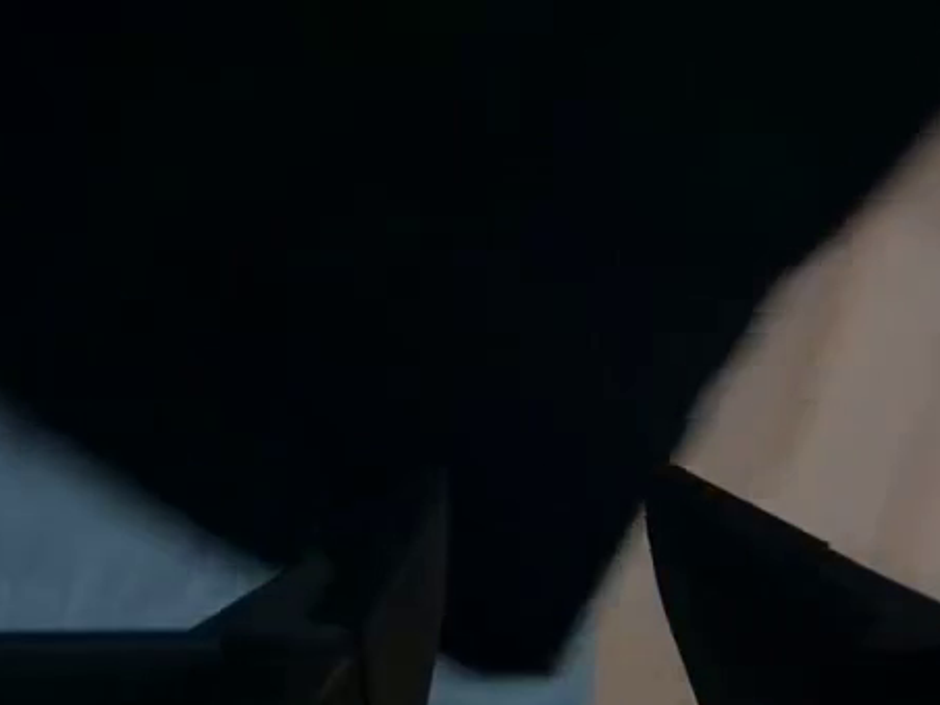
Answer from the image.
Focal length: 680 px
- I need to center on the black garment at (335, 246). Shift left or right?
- Left
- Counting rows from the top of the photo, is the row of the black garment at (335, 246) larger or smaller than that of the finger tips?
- Smaller
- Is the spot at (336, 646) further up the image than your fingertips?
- No
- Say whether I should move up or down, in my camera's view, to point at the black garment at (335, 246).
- Up
